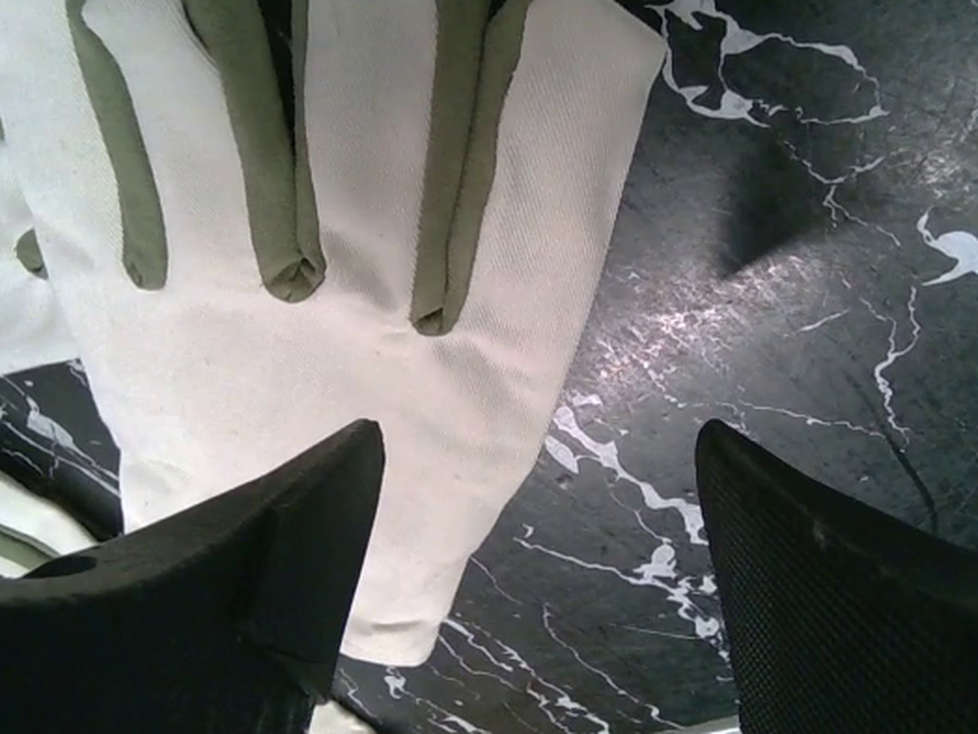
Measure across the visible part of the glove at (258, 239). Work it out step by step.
Actual size ≈ 12.8 cm
Edges: (23, 170), (579, 334)
Apparent size = sqrt((579 - 23)^2 + (334 - 170)^2) = 580 px
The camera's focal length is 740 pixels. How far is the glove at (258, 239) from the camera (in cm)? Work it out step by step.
Distance = focal length * actual size / apparent size = 740 * 12.8 / 580 = 16.3 cm
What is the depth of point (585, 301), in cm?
16.8
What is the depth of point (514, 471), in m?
0.202
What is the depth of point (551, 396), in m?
0.186
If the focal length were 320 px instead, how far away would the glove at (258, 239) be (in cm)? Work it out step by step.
Distance = focal length * actual size / apparent size = 320 * 12.8 / 580 = 7.1 cm
